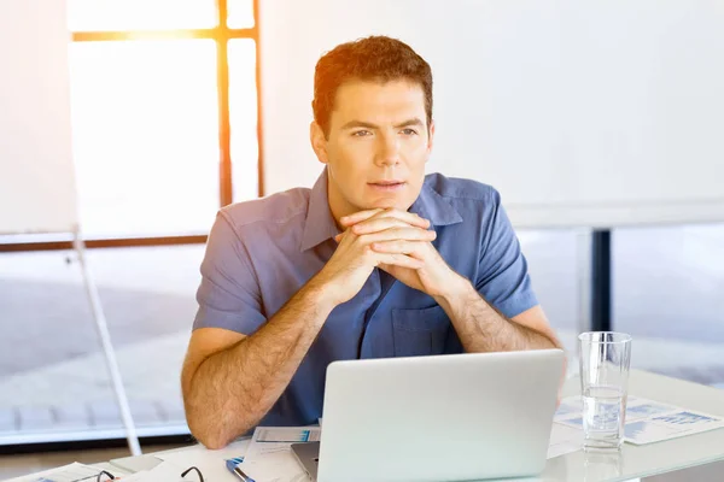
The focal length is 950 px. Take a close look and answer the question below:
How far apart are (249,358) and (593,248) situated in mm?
2218

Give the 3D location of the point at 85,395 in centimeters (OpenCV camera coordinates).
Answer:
(-113, 63, 386)

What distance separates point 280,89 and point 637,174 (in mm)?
1235

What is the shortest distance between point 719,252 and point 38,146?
548 centimetres

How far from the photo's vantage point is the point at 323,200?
185cm

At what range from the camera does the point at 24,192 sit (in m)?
2.90

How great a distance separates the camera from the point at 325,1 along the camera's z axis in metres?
2.99

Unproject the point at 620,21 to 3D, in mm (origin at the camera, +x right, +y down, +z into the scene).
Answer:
(864, -735, 3154)

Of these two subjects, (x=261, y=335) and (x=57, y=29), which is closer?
(x=261, y=335)

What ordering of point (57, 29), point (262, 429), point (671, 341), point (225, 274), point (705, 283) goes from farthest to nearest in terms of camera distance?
point (705, 283), point (671, 341), point (57, 29), point (225, 274), point (262, 429)

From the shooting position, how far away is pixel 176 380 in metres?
4.26

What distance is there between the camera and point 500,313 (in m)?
1.71

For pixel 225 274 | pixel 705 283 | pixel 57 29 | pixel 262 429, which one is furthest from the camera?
pixel 705 283

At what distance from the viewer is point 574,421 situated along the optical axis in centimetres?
147

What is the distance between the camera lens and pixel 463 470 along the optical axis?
119cm

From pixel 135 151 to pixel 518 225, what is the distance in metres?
1.30

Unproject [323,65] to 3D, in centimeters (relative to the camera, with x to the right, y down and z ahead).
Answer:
(-7, -33, 180)

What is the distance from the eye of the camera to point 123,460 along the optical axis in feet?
4.46

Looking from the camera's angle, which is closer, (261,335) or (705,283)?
(261,335)

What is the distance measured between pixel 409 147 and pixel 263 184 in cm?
136

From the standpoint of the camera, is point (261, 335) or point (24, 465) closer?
point (261, 335)

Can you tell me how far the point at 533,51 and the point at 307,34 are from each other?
751mm

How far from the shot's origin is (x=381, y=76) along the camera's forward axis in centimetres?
174
